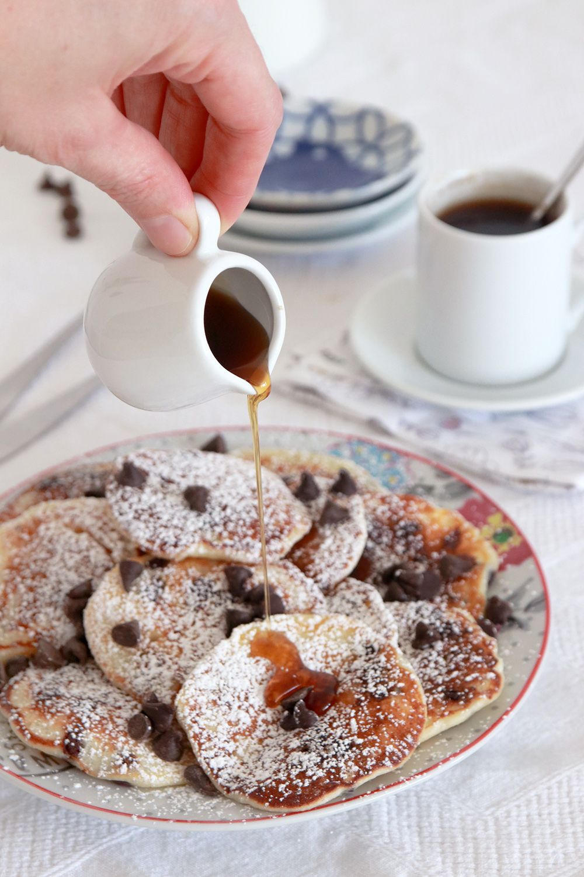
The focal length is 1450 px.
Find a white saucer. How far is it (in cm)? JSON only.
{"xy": [324, 243], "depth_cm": 78.4}
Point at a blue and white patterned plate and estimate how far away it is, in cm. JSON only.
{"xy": [334, 157], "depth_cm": 83.7}
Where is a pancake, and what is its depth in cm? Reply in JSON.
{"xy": [300, 751], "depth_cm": 47.9}
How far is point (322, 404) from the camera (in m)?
0.708
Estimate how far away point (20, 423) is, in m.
0.686
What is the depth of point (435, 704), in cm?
50.1
